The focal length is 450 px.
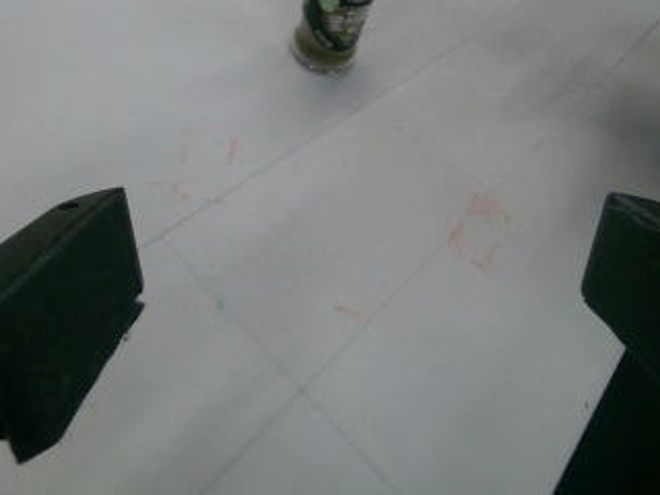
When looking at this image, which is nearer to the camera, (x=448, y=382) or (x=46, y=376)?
(x=46, y=376)

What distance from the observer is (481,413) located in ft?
0.657

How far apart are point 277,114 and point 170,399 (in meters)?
0.158

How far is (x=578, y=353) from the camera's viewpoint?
229mm

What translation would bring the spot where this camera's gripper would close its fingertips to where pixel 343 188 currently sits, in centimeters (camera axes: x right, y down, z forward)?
(0.1, -2.7, 13.0)

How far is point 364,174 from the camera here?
246 mm

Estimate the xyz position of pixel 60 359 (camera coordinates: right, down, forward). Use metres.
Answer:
(-0.040, 0.017, 0.066)

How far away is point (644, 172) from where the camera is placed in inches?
12.47

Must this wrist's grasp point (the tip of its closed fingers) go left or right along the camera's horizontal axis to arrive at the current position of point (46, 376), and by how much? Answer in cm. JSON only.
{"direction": "left", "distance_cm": 4.6}

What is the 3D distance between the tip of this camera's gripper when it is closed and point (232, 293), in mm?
104

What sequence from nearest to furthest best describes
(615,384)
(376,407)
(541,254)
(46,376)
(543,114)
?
1. (46,376)
2. (376,407)
3. (615,384)
4. (541,254)
5. (543,114)

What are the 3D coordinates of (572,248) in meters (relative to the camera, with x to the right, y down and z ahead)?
(0.143, 0.001, 0.262)

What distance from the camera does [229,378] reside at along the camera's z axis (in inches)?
7.07

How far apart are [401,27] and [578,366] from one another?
24.8cm

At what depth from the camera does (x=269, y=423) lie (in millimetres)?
175

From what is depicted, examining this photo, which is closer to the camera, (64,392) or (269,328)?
(64,392)

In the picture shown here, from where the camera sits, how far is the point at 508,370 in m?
0.214

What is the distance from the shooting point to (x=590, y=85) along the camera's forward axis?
35.0cm

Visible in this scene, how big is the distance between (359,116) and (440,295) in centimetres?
11.7

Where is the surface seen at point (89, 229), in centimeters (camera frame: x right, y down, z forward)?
(-4.0, -0.3, 7.4)

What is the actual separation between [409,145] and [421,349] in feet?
0.404

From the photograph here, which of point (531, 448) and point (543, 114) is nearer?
point (531, 448)

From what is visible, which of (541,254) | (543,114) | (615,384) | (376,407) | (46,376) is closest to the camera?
(46,376)

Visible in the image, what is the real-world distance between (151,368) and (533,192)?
0.767ft

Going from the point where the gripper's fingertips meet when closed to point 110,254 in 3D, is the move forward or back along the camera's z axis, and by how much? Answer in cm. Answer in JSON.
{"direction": "back", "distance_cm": 2.9}

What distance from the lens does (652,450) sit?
21.2 cm

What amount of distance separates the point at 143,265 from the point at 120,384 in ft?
0.164
